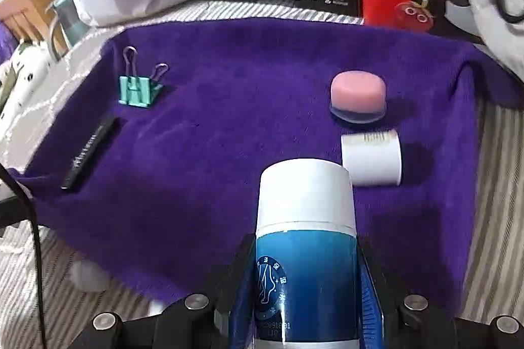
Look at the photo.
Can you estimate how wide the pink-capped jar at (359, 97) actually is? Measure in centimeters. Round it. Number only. 3
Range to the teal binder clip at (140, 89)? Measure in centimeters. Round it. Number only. 24
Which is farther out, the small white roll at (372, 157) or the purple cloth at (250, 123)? purple cloth
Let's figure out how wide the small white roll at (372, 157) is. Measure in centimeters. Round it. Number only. 3
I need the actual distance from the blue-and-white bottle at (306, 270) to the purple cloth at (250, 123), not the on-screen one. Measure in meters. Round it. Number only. 0.15
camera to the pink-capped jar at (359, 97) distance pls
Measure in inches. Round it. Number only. 7
